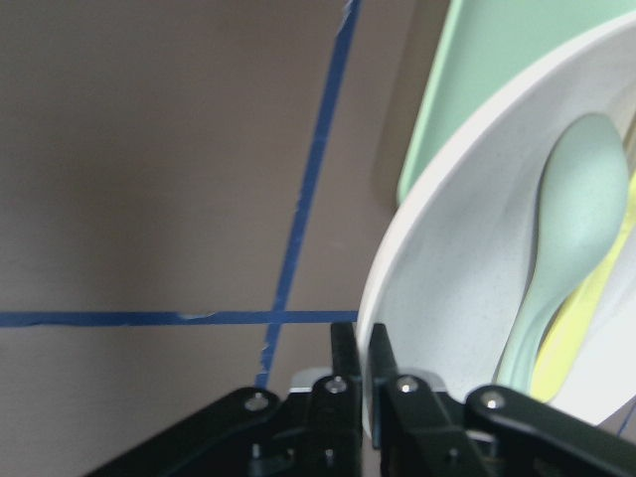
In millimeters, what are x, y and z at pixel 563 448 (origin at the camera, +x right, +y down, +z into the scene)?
(46, 41, 89)

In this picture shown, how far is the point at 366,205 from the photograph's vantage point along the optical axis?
297 mm

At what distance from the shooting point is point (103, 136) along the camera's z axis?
226mm

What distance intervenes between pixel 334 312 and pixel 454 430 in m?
0.24

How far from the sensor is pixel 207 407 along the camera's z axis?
4.11 inches

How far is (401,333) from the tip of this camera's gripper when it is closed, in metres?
0.02

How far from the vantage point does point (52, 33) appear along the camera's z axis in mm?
203

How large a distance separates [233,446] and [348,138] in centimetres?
20.9

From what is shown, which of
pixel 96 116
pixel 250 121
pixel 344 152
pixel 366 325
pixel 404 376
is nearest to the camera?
pixel 404 376

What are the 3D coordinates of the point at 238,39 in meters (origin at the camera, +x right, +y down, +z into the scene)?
(-0.044, -0.099, 0.233)

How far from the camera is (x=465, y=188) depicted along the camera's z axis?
149mm

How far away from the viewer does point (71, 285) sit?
24.8cm

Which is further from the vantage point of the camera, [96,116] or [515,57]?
[515,57]

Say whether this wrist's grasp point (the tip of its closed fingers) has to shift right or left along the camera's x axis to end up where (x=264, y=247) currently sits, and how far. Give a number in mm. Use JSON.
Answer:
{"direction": "left", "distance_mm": 49}

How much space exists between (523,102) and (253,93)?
0.487 ft

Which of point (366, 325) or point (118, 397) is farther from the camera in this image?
point (118, 397)

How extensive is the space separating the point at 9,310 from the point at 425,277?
0.709 ft

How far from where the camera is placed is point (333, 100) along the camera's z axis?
0.868 feet

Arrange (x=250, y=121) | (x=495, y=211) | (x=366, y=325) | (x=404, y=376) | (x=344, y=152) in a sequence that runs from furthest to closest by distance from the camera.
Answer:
(x=344, y=152) → (x=250, y=121) → (x=495, y=211) → (x=366, y=325) → (x=404, y=376)

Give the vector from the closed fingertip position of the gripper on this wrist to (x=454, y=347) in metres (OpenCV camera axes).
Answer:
(0.040, 0.006, 0.027)

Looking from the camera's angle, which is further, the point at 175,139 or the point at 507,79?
the point at 507,79

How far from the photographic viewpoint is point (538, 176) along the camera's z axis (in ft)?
0.54

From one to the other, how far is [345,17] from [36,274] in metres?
0.21

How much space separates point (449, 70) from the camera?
0.28m

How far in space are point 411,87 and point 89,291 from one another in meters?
0.22

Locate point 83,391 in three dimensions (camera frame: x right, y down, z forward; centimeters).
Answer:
(-14.4, 9.2, 27.5)

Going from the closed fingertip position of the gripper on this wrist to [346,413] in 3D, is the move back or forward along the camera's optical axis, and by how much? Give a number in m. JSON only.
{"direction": "back", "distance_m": 0.060}
